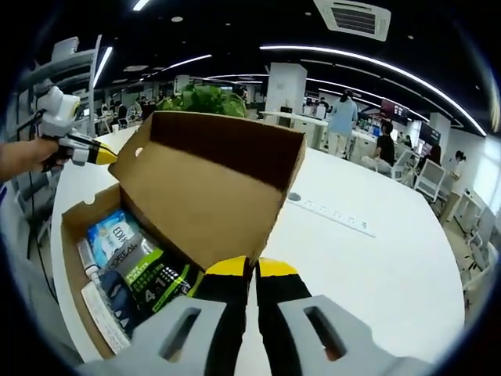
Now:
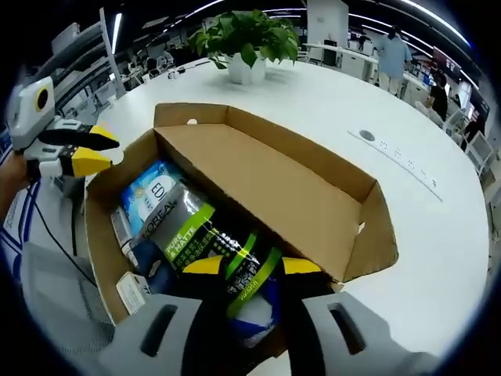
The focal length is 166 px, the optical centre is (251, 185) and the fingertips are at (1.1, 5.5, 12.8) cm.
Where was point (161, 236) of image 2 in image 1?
[123, 268]
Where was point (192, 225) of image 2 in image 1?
[146, 261]
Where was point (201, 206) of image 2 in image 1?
[154, 249]
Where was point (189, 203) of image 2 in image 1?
[146, 246]
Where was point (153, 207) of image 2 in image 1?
[114, 245]
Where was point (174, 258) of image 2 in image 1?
[131, 282]
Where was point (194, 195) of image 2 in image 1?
[149, 241]
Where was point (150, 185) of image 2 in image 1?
[112, 227]
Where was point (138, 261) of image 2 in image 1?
[101, 282]
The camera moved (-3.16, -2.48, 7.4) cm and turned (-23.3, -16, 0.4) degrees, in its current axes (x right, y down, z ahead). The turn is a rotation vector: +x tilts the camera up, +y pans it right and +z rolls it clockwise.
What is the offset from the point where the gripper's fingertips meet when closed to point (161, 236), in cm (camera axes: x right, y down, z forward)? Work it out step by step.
Match in image 1: (123, 268)
Lens distortion: too large to triangulate
Depth ≈ 15.0 cm
Right of the camera ≈ -9.4 cm
Down from the camera ≈ 5.4 cm
Offset = (right, down, depth) - fingertips = (-9.4, 5.4, 15.0) - (1.1, 5.5, 12.8) = (-10.5, -0.1, 2.2) cm
Between the fingers? no
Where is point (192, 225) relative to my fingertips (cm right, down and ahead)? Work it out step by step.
Match in image 1: (146, 261)
Lens distortion: too large to triangulate
Depth ≈ 14.9 cm
Right of the camera ≈ -5.7 cm
Down from the camera ≈ 3.9 cm
Offset = (right, down, depth) - fingertips = (-5.7, 3.9, 14.9) - (1.1, 5.5, 12.8) = (-6.8, -1.6, 2.1) cm
Between the fingers? no
